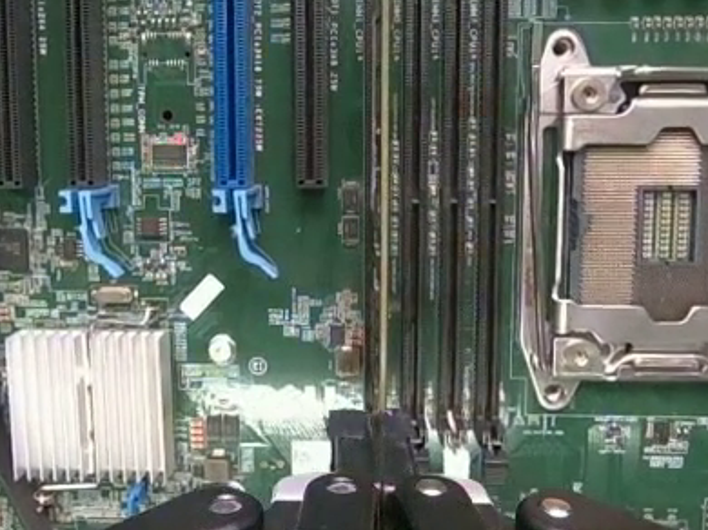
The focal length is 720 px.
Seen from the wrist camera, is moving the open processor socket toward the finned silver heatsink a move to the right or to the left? left
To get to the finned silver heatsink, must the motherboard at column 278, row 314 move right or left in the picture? left
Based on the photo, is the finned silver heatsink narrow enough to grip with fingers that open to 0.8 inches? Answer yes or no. no
